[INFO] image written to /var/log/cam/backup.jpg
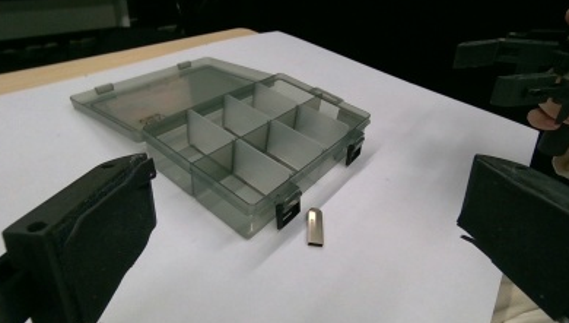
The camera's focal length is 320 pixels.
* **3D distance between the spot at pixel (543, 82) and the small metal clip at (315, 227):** 20.8 cm.
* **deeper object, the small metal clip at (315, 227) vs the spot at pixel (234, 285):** The small metal clip at (315, 227).
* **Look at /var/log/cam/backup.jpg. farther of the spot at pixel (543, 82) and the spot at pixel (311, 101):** The spot at pixel (311, 101).
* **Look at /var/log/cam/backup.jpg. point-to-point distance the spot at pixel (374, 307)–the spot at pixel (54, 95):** 39.8 cm.
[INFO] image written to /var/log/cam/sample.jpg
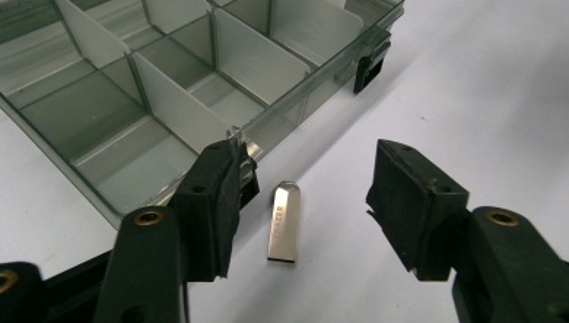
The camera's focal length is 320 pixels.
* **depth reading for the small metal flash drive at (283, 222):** 14.3 cm.
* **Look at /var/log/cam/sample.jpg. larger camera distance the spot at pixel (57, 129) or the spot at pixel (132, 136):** The spot at pixel (132, 136).
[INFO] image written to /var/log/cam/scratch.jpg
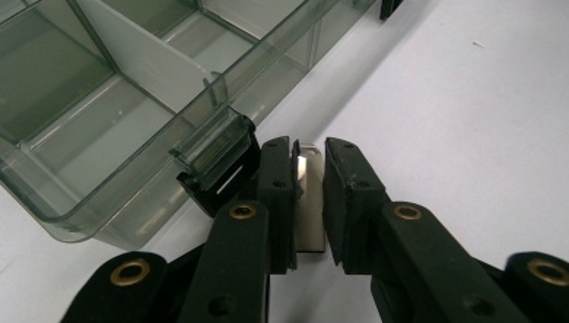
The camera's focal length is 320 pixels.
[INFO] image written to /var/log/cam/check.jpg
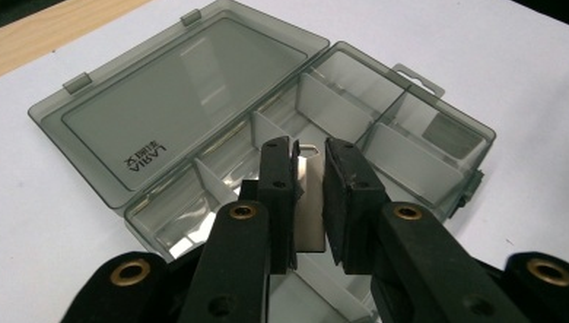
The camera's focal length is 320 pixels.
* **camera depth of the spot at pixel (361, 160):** 9.3 cm.
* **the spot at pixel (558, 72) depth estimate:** 30.2 cm.
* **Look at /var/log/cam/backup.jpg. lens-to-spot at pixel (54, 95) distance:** 36.3 cm.
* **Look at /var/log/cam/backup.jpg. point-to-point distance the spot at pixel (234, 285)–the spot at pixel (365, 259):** 10.3 cm.
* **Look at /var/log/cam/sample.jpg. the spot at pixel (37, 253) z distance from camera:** 12.8 cm.
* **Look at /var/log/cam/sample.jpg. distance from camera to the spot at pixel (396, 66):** 22.0 cm.
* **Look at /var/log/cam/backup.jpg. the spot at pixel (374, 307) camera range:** 21.6 cm.
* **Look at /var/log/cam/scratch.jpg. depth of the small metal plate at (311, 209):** 9.4 cm.
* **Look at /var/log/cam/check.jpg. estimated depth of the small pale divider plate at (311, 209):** 9.4 cm.
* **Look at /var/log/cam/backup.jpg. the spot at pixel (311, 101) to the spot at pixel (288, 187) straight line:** 14.7 cm.
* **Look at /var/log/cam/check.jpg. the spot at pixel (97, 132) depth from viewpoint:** 22.8 cm.
